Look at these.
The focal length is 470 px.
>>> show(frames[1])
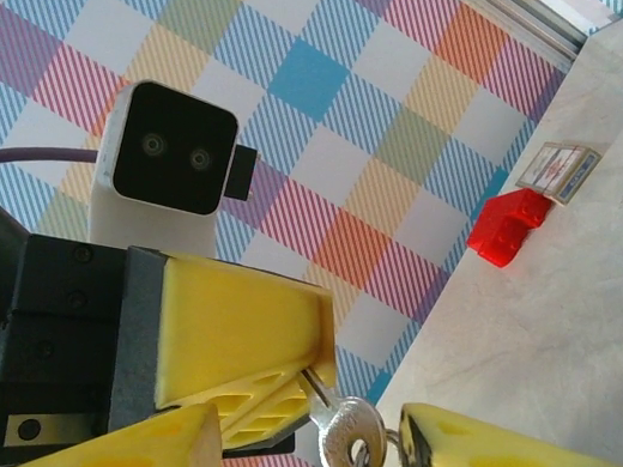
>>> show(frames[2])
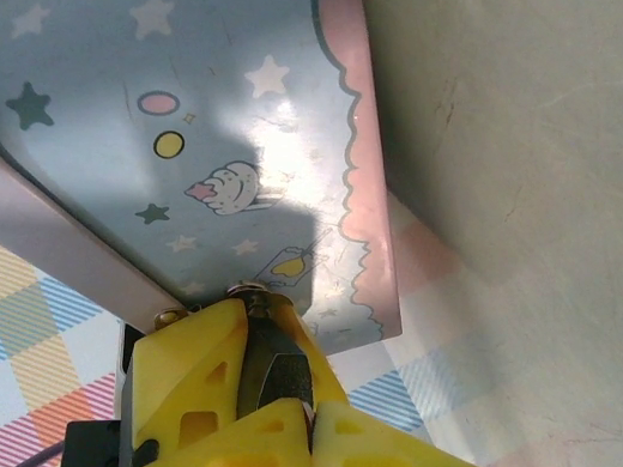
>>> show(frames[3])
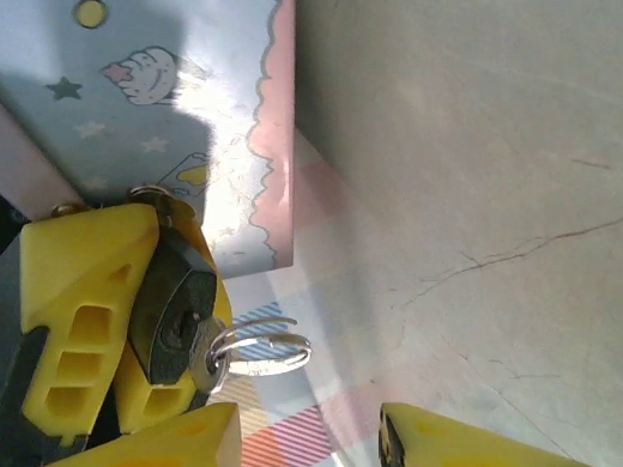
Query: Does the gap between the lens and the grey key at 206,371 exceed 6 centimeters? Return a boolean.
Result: true
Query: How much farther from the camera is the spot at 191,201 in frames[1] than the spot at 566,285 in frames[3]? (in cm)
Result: 8.9 centimeters
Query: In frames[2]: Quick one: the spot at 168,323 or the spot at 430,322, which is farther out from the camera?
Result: the spot at 430,322
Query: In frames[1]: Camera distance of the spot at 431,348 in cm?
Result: 56.3 centimeters
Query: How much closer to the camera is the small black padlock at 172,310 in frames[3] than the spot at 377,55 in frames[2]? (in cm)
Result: 2.9 centimeters
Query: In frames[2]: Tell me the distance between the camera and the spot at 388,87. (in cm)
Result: 14.7 centimeters
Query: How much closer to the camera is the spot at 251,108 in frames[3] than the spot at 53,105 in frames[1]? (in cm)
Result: 51.2 centimeters
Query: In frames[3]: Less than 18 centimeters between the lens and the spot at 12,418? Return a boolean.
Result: true
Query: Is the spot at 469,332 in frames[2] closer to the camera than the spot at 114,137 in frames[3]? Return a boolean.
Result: false
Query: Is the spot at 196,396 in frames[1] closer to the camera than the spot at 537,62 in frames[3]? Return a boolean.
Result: false
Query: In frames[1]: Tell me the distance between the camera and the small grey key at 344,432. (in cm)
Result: 8.8 centimeters
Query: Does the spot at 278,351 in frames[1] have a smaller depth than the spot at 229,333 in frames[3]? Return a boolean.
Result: true
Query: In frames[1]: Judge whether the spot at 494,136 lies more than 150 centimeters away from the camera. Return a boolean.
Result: false
